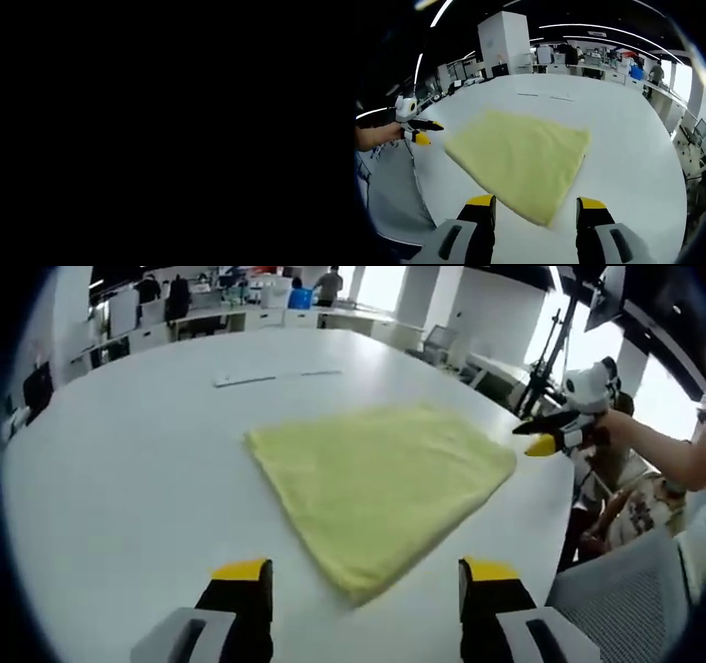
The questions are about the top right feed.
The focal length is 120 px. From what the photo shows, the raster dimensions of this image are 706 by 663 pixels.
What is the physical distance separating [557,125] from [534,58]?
2.656m

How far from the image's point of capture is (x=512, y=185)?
19.4 cm

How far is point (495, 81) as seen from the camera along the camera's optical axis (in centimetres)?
102.7

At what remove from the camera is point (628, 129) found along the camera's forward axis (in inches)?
10.73

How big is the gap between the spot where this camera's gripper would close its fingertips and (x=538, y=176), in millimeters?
75

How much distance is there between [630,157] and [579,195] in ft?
0.528

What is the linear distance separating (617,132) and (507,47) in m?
2.956

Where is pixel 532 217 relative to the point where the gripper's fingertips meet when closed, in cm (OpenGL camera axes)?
(-1.5, -5.7, -2.1)

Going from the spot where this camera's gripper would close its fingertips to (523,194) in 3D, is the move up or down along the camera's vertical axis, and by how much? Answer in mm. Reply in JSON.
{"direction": "down", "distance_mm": 31}

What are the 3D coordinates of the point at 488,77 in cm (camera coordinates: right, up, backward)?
(-132.3, 188.0, -276.4)

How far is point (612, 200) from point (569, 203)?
0.077 m

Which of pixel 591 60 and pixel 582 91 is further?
pixel 591 60

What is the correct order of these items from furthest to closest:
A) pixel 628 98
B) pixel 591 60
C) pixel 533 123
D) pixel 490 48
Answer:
pixel 591 60, pixel 490 48, pixel 628 98, pixel 533 123

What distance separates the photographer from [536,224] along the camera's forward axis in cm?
14.0

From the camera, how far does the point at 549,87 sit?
0.599 metres

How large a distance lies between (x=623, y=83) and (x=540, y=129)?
2.245 m

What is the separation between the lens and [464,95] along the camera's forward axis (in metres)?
0.815

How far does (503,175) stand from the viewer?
21.1 cm

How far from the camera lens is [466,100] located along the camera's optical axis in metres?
0.664

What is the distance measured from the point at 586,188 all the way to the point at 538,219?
3.65 inches

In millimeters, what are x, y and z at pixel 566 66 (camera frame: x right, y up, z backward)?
(623, 1495, -1853)

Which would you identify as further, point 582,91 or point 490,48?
point 490,48

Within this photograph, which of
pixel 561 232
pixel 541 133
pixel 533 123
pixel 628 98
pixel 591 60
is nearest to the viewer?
pixel 561 232

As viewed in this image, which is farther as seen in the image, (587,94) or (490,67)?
(490,67)

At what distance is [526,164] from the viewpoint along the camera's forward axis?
0.744 ft

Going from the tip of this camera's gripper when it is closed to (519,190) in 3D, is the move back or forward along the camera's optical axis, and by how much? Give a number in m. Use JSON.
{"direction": "forward", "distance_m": 0.059}

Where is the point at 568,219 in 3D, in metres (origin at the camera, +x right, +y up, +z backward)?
(0.050, -0.113, -0.140)
